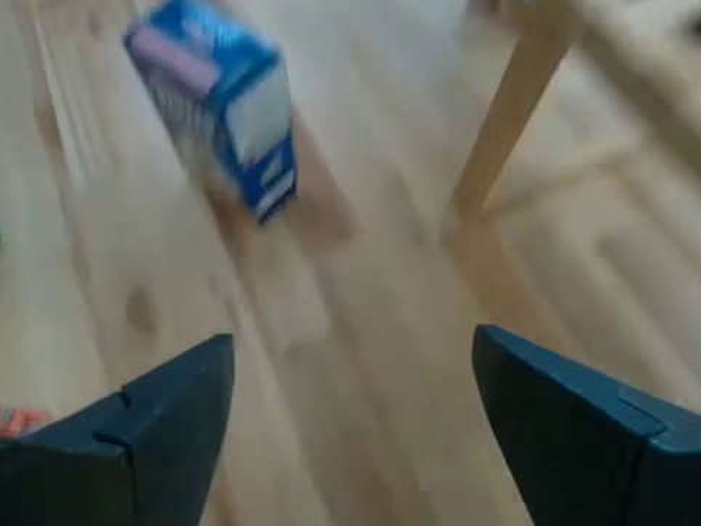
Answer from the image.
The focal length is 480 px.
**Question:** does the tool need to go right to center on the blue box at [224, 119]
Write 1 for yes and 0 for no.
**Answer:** 0

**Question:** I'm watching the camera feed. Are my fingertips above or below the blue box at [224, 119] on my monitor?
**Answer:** below

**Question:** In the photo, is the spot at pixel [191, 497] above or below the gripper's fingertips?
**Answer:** below

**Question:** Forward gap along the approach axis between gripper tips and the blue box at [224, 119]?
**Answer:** 14.2 centimeters

